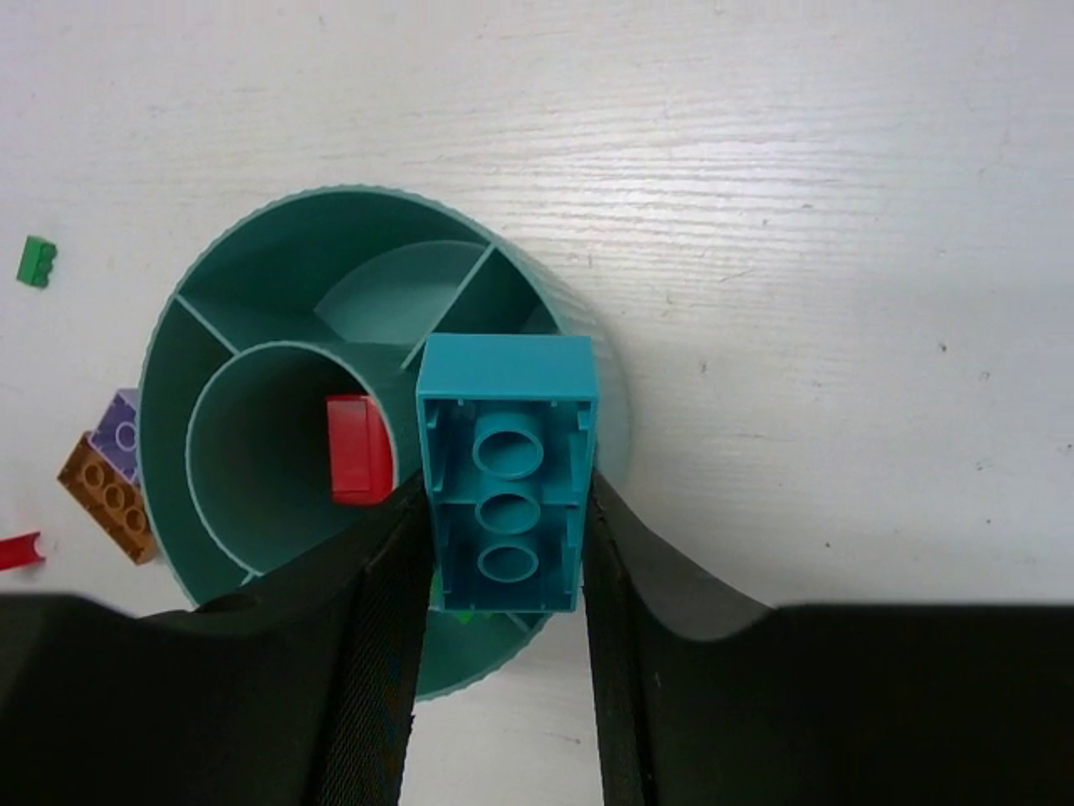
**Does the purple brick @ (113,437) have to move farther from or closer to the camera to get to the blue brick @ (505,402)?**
closer

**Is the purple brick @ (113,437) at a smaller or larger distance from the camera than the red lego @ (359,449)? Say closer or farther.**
farther

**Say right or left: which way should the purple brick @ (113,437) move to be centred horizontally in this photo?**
right

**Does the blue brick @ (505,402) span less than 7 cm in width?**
Yes.

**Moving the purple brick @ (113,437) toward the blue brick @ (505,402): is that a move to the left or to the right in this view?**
right

